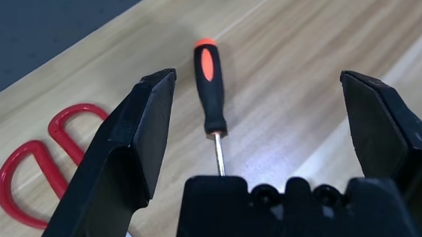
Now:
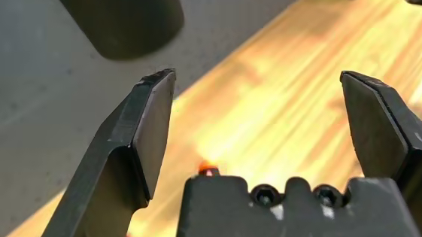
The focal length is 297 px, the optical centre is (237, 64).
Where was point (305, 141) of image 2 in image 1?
[327, 28]
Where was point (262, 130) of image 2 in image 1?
[274, 15]
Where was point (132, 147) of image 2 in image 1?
on the gripper
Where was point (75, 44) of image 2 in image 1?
out of view
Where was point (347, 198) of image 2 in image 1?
on the gripper
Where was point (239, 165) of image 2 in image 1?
[244, 49]
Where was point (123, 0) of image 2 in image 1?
out of view
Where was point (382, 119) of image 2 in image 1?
on the gripper
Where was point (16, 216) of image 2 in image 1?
out of view
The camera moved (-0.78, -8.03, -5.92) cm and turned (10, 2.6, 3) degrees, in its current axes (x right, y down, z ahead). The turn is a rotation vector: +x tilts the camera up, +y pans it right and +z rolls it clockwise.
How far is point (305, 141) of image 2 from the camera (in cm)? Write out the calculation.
Same point in image 1: (327, 28)
Lens distortion: small
With the camera's turn undone = (327, 28) rotated by (-10, -2.6, -3) degrees = (311, 76)
Parallax in y = 76 - 141 = -65 px
Pixels from centre = 76 - 64 = 12 px
Depth = (focal length * move down - pixels from centre * move ahead) / parallax = (297 * (-8.03) - 12 * (-5.92)) / (-65) = (-2384.91 - (-71.04)) / (-65) = -2313.87 / (-65) = 35.6 cm
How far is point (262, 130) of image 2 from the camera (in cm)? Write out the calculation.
Same point in image 1: (274, 15)
Lens distortion: small
With the camera's turn undone = (274, 15) rotated by (-10, -2.6, -3) degrees = (259, 66)
Parallax in y = 66 - 130 = -64 px
Pixels from centre = 66 - 64 = 2 px
Depth = (focal length * move down - pixels from centre * move ahead) / parallax = (297 * (-8.03) - 2 * (-5.92)) / (-64) = (-2384.91 - (-11.84)) / (-64) = -2373.07 / (-64) = 37.1 cm
